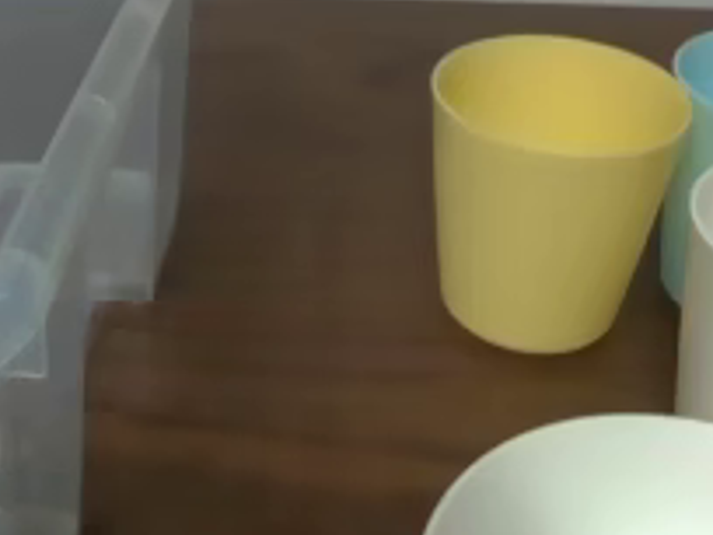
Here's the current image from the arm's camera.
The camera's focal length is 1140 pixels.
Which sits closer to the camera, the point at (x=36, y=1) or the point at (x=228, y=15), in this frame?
point at (x=36, y=1)
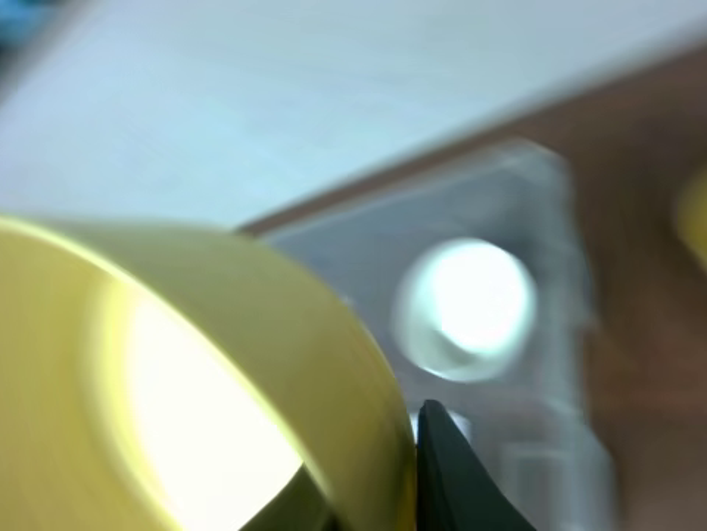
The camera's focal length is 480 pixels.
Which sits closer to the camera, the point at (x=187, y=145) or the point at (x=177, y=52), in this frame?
point at (x=177, y=52)
